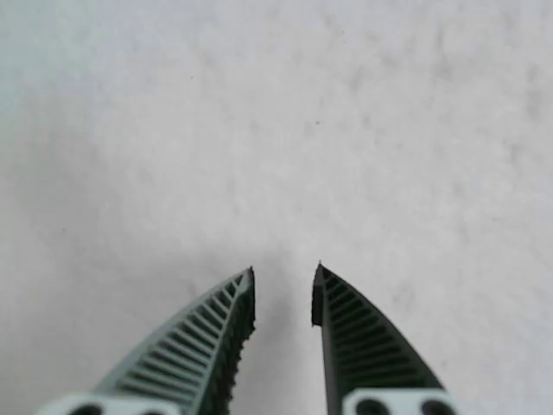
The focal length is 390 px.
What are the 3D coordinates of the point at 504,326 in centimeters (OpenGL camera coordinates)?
(9.4, -4.9, -16.3)

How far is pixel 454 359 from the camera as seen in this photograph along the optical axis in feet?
0.538

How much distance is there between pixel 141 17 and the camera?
0.629 ft

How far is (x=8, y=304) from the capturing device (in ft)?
0.576

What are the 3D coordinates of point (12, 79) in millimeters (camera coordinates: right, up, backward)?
(-135, 65, -197)

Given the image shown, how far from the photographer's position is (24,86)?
196 millimetres

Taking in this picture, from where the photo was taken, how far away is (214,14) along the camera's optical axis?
7.41 inches

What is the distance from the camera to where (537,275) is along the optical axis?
164mm

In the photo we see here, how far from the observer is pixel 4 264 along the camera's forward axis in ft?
0.580

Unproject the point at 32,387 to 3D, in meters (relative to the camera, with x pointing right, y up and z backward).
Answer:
(-0.113, -0.082, -0.178)

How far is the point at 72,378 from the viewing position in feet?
0.577

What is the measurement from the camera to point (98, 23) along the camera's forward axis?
0.193m

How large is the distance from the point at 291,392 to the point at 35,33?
215 millimetres
